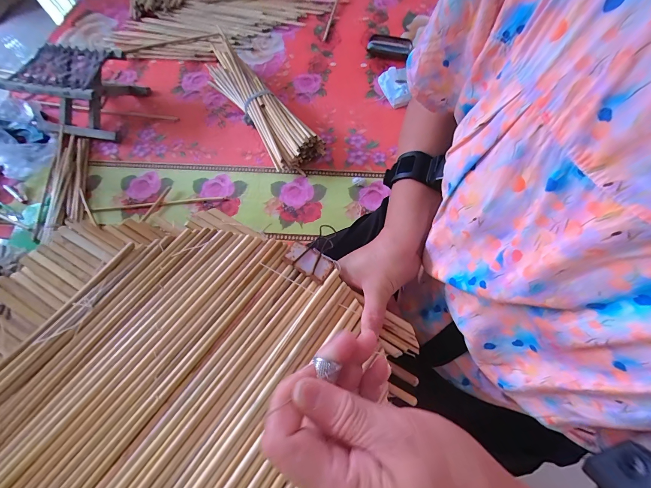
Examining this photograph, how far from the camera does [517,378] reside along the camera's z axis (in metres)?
0.257

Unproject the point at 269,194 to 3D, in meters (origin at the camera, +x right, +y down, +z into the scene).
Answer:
(-0.160, -0.143, 0.847)

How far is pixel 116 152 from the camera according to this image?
2.947ft

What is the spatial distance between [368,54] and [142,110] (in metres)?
0.784

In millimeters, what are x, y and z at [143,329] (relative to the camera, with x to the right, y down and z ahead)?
(-169, 79, 272)

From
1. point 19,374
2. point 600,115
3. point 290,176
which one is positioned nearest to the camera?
point 600,115

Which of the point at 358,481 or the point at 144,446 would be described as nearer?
the point at 358,481

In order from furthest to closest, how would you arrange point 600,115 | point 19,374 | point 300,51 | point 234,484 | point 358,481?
point 300,51 > point 19,374 > point 234,484 > point 600,115 > point 358,481

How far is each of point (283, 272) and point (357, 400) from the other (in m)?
0.174

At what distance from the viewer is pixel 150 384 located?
0.844 feet

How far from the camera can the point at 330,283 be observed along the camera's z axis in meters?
0.300

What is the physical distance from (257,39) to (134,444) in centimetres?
122.7

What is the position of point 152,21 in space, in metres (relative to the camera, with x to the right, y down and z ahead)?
(-0.617, -0.793, 1.046)

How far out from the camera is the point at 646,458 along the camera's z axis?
140 millimetres

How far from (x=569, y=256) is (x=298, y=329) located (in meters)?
0.215

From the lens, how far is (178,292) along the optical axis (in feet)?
0.953

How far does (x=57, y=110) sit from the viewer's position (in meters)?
0.958

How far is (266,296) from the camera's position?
0.294 meters

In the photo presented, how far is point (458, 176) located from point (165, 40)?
4.003 ft

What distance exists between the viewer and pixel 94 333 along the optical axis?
0.271 metres

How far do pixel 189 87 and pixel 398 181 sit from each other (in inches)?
37.28

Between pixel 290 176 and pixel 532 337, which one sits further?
pixel 290 176
